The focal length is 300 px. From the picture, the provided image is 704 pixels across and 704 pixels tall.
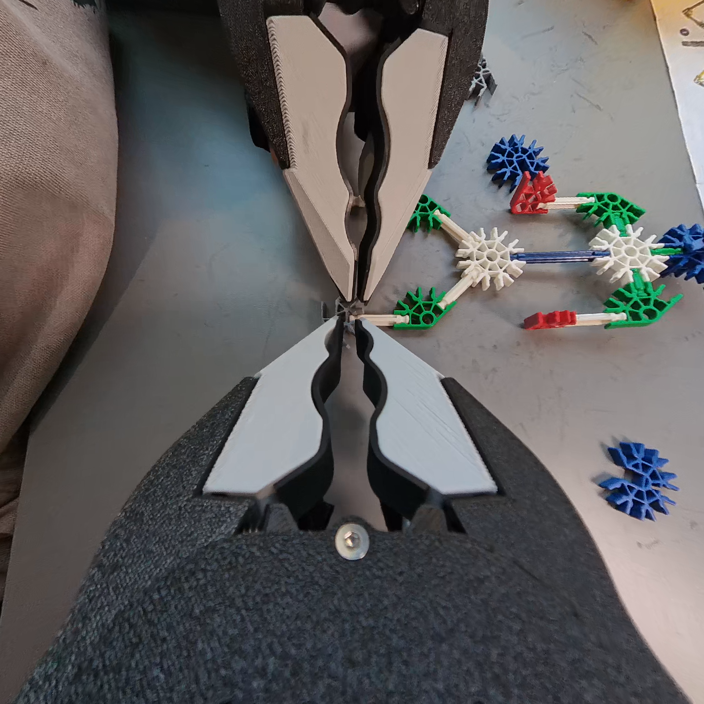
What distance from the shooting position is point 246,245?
0.572 feet

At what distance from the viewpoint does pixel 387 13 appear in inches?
4.17

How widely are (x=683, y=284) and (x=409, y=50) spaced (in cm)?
21.1

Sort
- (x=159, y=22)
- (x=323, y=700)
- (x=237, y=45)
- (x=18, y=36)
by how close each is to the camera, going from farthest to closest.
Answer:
(x=159, y=22)
(x=18, y=36)
(x=237, y=45)
(x=323, y=700)

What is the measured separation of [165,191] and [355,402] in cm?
17.0

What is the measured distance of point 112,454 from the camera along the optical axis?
0.490 ft

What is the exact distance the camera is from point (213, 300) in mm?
167

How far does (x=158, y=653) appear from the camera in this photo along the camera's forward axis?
0.131ft

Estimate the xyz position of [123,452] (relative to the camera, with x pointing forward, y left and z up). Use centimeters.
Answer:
(15.0, 11.6, -5.1)

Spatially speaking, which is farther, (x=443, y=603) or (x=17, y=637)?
(x=17, y=637)

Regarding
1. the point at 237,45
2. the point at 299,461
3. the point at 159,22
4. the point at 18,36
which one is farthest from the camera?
the point at 159,22

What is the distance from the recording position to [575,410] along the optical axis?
165 millimetres

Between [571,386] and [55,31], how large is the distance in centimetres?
31.5

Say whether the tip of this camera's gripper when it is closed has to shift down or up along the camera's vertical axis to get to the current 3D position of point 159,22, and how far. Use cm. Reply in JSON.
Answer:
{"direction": "up", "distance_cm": 21.0}

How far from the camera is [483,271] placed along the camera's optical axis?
0.169 m

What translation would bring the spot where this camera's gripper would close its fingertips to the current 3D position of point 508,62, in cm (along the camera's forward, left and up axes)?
(5.6, -11.1, 19.0)

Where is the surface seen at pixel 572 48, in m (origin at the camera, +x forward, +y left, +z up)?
(0.214, -0.160, 0.220)

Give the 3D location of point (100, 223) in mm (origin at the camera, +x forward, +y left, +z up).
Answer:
(147, 125, 64)

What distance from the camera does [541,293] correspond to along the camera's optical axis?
178 millimetres

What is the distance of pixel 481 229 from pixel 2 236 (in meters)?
0.225

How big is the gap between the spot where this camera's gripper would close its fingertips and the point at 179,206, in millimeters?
128

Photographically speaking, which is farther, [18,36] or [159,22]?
[159,22]

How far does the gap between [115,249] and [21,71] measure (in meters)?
0.075

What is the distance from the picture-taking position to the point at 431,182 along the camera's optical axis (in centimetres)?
18.8

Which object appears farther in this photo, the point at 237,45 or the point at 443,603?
the point at 237,45

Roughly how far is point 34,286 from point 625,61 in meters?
0.395

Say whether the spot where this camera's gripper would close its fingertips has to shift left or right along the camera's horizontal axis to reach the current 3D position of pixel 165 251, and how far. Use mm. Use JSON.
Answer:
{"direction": "left", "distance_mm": 108}
